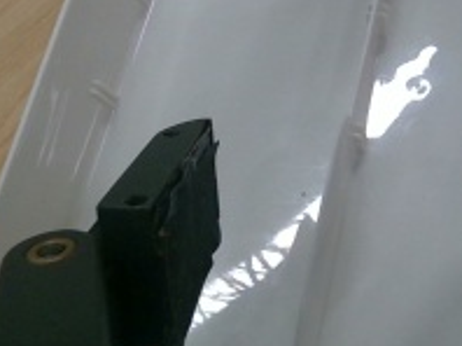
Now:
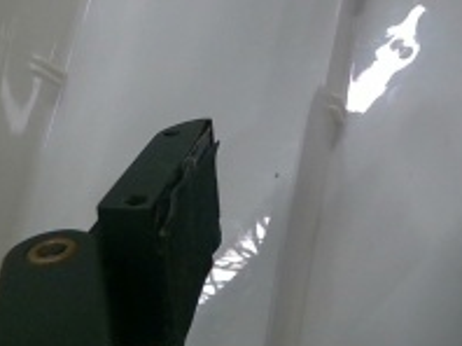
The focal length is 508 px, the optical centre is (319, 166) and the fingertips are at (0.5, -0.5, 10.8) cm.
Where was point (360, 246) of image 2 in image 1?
[378, 259]
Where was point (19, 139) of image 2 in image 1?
[77, 154]
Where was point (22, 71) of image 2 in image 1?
[82, 93]
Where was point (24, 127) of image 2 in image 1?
[82, 144]
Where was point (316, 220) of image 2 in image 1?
[338, 235]
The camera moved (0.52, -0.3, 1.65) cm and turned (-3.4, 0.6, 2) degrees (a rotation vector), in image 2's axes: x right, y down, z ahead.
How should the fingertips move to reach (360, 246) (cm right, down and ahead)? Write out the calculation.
Same point in image 1: (378, 259)
Lens distortion: small
Corrected for the turn = (378, 259) rotated by (3.4, -0.6, -2) degrees = (375, 226)
Shift in y = 226 − 246 = -20 px
Pixels from centre = 226 − 166 = 60 px
Depth = (focal length × move down − pixels from centre × move ahead) ÷ shift = (508 × (-0.3) − 60 × 1.65) ÷ (-20) = (-152.4 − 99) ÷ (-20) = -251.4 ÷ (-20) = 12.6 cm
Right of the camera = (x − centre x) × depth ÷ focal length = (360 − 319) × 12.6 ÷ 508 = 1.0 cm
Down from the camera = (y − centre y) × depth ÷ focal length = (246 − 166) × 12.6 ÷ 508 = 2.0 cm
From the fingertips = (right, down, depth) − fingertips = (1.0, 2.0, 12.6) − (0.5, -0.5, 10.8) = (0.5, 2.5, 1.8) cm
Is that point where the fingertips would close? no
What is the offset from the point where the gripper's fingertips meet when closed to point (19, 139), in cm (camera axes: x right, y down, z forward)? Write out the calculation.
Same point in image 1: (77, 154)
Lens distortion: small
Corrected for the turn = (77, 154) rotated by (3.4, -0.6, -2) degrees = (69, 132)
Shift in x = 69 − 19 = 50 px
Pixels from centre = 69 − 319 = -250 px
Depth = (focal length × move right − pixels from centre × move ahead) ÷ shift = (508 × 0.52 − (-250) × 1.65) ÷ 50 = (264.16 − (-412.5)) ÷ 50 = 676.66 ÷ 50 = 13.5 cm
Right of the camera = (x − centre x) × depth ÷ focal length = (19 − 319) × 13.5 ÷ 508 = -8.0 cm
Down from the camera = (y − centre y) × depth ÷ focal length = (139 − 166) × 13.5 ÷ 508 = -0.7 cm
From the fingertips = (right, down, depth) − fingertips = (-8.0, -0.7, 13.5) − (0.5, -0.5, 10.8) = (-8.5, -0.2, 2.7) cm
Is that point where the fingertips would close? no
